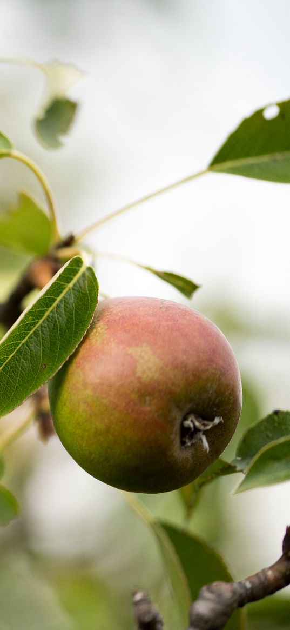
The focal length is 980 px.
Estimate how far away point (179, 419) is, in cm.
26.4
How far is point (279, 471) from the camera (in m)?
0.268
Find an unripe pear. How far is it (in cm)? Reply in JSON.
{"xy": [146, 396], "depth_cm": 25.9}
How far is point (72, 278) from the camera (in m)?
0.282
